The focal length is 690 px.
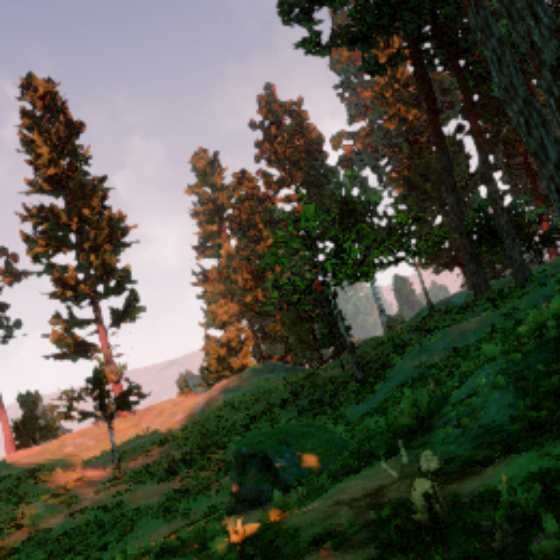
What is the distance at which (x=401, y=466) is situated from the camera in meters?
9.87

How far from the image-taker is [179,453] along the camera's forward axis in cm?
3252

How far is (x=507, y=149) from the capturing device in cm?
5555

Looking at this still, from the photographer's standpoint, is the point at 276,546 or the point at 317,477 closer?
the point at 276,546

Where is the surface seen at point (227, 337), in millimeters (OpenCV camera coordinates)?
(-4002, 4343, 58593)

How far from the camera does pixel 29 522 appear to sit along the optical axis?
24.9 meters

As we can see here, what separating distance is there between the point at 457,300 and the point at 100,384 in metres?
20.9

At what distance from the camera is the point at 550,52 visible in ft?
26.4

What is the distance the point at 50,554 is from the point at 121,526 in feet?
6.60

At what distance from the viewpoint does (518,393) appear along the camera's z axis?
9559mm

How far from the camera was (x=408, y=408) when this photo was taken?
443 inches

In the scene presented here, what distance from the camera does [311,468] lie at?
49.2ft

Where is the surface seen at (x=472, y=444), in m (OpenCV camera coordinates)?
(2.59, 2.13, 9.24)

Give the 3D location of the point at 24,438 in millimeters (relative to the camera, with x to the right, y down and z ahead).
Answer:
(-19743, 12015, 59052)

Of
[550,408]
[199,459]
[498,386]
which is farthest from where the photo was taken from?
[199,459]

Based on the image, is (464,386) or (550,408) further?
(464,386)

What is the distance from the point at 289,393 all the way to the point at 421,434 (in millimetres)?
20889

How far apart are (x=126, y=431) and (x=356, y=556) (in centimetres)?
3820

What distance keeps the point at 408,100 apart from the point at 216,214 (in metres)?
23.6

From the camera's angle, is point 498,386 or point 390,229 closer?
point 498,386

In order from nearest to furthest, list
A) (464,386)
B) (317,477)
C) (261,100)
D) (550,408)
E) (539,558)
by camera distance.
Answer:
(539,558) → (550,408) → (464,386) → (317,477) → (261,100)

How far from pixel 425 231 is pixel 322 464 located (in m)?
49.7

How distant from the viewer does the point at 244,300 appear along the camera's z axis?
216 feet
